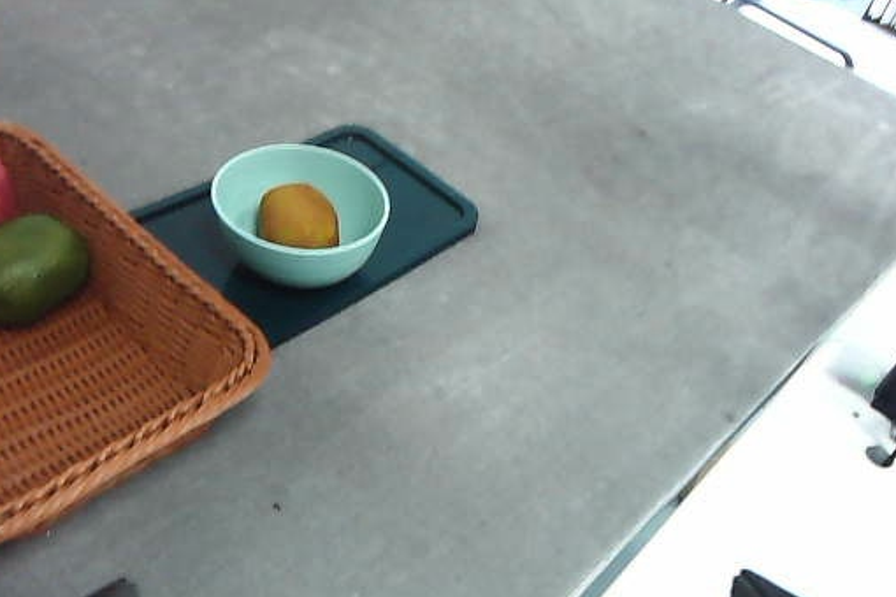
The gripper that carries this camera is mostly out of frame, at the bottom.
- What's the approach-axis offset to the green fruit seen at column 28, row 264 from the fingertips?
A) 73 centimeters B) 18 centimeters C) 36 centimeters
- C)
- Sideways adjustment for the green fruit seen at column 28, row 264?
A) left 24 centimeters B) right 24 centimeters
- A)
